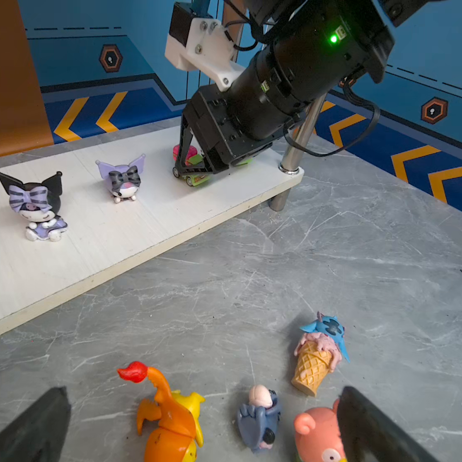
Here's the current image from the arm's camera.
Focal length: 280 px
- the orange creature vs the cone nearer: orange creature
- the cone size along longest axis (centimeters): 3.8
